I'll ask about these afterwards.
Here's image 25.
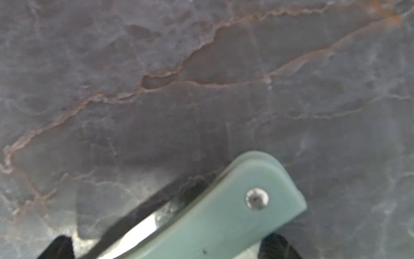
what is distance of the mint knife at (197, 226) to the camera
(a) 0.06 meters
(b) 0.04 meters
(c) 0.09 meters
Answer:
(c) 0.09 meters
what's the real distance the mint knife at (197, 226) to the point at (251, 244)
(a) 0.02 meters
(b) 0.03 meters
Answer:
(a) 0.02 meters
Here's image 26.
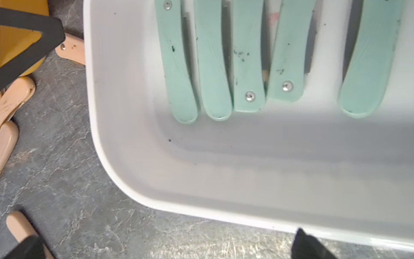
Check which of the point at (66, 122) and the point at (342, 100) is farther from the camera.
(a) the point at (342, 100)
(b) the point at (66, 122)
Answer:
(b) the point at (66, 122)
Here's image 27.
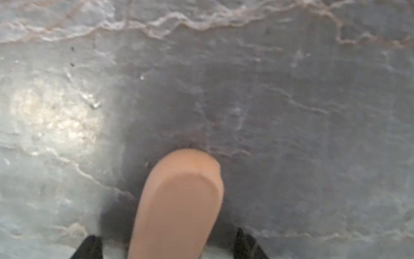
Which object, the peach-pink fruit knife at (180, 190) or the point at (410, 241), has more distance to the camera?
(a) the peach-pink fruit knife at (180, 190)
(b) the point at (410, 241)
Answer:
(b) the point at (410, 241)
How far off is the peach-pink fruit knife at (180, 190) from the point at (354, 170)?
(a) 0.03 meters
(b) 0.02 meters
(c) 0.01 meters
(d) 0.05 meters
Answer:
(d) 0.05 meters
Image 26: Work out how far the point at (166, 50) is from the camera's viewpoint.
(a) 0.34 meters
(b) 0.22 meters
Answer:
(b) 0.22 meters
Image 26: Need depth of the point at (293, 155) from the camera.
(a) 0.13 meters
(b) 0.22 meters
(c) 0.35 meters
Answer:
(b) 0.22 meters
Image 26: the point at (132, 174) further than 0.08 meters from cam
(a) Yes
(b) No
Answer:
(a) Yes
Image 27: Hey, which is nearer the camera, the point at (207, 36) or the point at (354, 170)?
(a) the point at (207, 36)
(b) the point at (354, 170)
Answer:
(a) the point at (207, 36)
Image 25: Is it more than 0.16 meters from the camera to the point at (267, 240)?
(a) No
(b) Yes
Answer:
(a) No
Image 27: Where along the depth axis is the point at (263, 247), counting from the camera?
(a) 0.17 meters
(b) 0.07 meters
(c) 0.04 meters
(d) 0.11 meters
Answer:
(d) 0.11 meters
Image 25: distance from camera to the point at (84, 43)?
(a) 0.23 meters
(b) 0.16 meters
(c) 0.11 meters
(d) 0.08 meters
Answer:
(d) 0.08 meters
